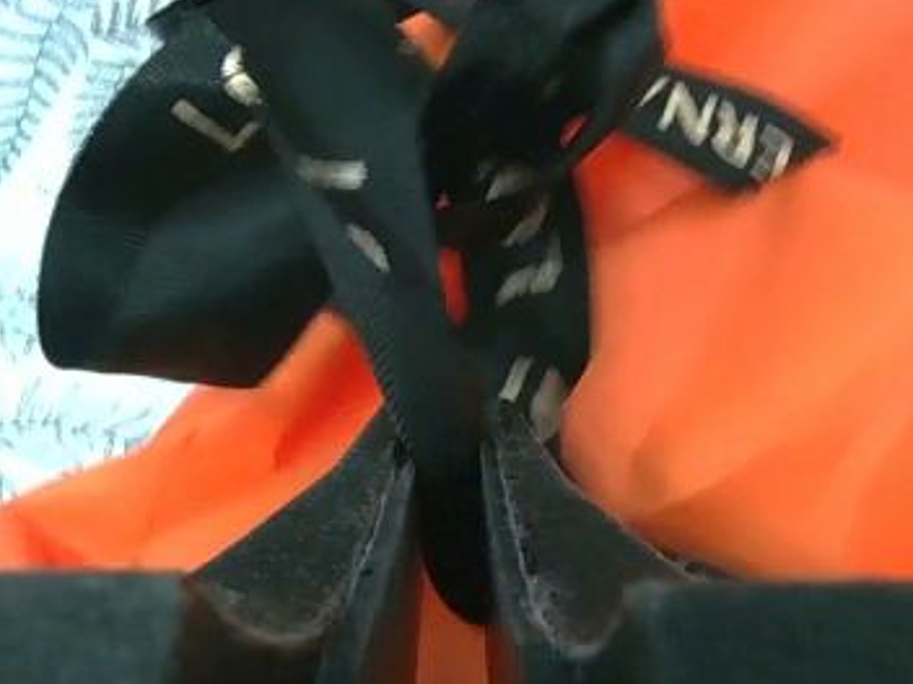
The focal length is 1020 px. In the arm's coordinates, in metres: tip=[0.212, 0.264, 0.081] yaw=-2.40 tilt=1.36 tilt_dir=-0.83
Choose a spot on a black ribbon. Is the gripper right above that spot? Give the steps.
Black ribbon: pixel (252, 221)
Spot straight below the gripper: (449, 419)
Gap right in the picture ≈ -0.030 m
Gap up in the picture ≈ 0.026 m
Picture right, in the arm's axes = (cos(yaw), sin(yaw)) = (cos(-2.40), sin(-2.40)) = (-0.737, -0.675)
Picture up, in the arm's axes = (-sin(yaw), cos(yaw)) = (0.675, -0.737)
Move = gap right × picture right + gap up × picture up = -0.030 × (-0.737, -0.675) + 0.026 × (0.675, -0.737) = (0.040, 0.001) m
Target = tip + move = (0.212, 0.264) + (0.040, 0.001) = (0.252, 0.265) m
Distance to move = √(0.040² + 0.001²) = 0.040 m
Lined up (within 0.02 m)? 0.040 ≥ 0.02, so no
